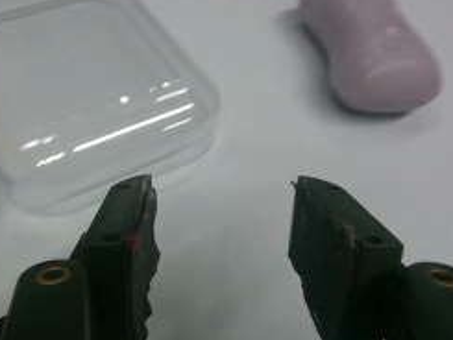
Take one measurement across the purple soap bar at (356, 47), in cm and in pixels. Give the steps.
True span ~ 3.8 cm
Opposite edges: (329, 61), (406, 23)
Apparent span = sqrt((406 - 329)**2 + (61 - 23)**2) = 86 px
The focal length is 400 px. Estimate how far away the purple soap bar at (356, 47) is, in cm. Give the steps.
Depth = focal length * true span / apparent span = 400 * 3.8 / 86 = 17.7 cm
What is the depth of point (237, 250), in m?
0.154
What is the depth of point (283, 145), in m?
0.183
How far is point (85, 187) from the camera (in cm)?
16.5
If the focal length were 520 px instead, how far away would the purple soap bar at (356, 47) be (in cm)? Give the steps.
Depth = focal length * true span / apparent span = 520 * 3.8 / 86 = 23.0 cm
